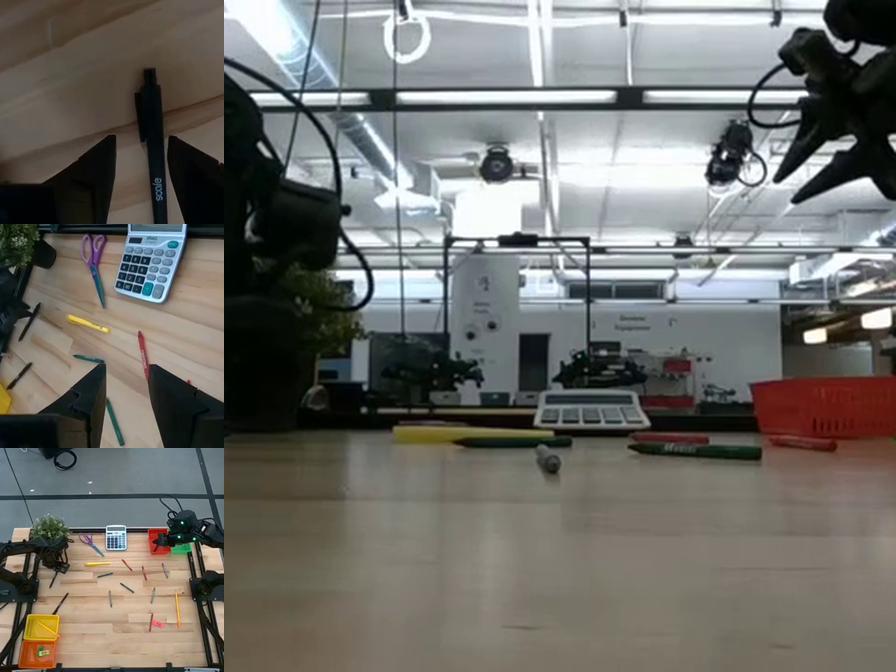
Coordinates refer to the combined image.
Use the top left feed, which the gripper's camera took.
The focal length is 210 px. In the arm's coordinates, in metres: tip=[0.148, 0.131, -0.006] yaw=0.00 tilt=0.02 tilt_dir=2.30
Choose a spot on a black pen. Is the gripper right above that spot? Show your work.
Black pen: pixel (153, 142)
Spot straight below the gripper: (144, 141)
Gap right in the picture ≈ 0.005 m
Gap up in the picture ≈ 0.000 m
Picture right, in the arm's axes = (cos(yaw), sin(yaw)) = (cos(0.00), sin(0.00)) = (1.000, 0.000)
Picture up, in the arm's axes = (-sin(yaw), cos(yaw)) = (0.000, 1.000)
Move = gap right × picture right + gap up × picture up = 0.005 × (1.000, 0.000) + 0.000 × (0.000, 1.000) = (0.005, 0.000) m
Target = tip + move = (0.148, 0.131) + (0.005, 0.000) = (0.153, 0.131) m
Distance to move = √(0.005² + 0.000²) = 0.005 m
Lined up (within 0.02 m)? 0.005 < 0.02, so yes
